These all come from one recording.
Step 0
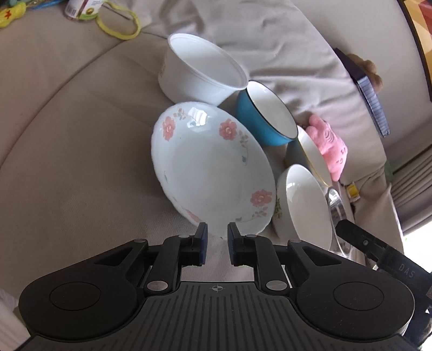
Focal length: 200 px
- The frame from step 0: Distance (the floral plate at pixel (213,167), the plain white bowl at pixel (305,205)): 8.0 in
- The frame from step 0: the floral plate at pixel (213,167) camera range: 10.9 in
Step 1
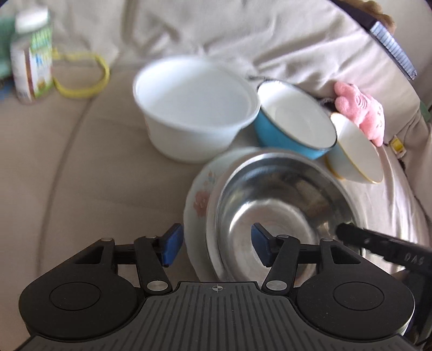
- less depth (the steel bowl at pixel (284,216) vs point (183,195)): the steel bowl at pixel (284,216)
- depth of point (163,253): 3.5 in
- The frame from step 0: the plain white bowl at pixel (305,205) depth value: 14.1 in
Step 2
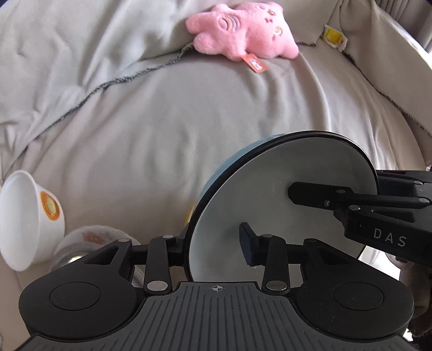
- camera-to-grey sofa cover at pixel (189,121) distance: 12.1 in
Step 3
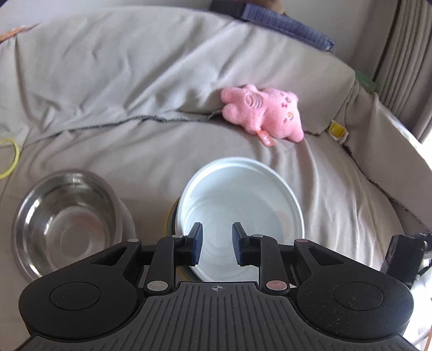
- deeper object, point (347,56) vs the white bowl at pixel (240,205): point (347,56)
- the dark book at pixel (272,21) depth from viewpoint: 15.0 in
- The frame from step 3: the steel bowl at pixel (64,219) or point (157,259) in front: point (157,259)
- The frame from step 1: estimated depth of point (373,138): 18.8 in
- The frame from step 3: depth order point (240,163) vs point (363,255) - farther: point (363,255)
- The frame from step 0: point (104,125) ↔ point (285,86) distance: 19.9 in
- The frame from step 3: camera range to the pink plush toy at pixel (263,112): 18.9 in
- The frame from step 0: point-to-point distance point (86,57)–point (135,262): 13.2 in
